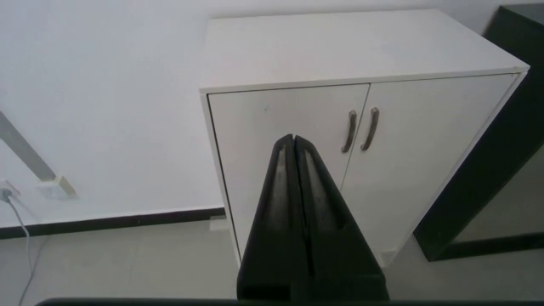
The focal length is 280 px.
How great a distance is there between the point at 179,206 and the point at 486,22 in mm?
1072

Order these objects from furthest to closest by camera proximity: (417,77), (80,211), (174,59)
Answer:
1. (80,211)
2. (174,59)
3. (417,77)

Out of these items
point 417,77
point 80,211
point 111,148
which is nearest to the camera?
point 417,77

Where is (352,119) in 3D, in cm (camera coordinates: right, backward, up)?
(13.3, -46.5, 6.1)

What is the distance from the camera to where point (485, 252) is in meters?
1.069

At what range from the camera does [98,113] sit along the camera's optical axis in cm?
72.6

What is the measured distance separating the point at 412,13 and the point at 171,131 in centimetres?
66.9

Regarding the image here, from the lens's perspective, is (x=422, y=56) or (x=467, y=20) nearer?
(x=422, y=56)

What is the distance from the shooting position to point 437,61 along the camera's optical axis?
449 mm

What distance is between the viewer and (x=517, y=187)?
673 millimetres

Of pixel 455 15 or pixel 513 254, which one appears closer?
pixel 455 15

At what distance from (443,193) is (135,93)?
0.937m

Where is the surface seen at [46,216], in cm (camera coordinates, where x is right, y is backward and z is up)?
(-80.6, -99.6, -21.5)

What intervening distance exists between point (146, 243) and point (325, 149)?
2.781 ft

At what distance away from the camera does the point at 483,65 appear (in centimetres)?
44.0

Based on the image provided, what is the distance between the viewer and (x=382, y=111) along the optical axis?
468 mm

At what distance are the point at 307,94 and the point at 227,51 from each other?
0.161m

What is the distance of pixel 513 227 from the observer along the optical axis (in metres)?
0.939

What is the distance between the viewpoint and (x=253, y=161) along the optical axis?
0.508 meters

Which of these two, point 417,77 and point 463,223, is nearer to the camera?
point 417,77

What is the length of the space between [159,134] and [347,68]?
57.2cm

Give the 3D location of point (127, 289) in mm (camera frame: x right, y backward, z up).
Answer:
(-489, -946, -451)

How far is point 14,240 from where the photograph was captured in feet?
3.455
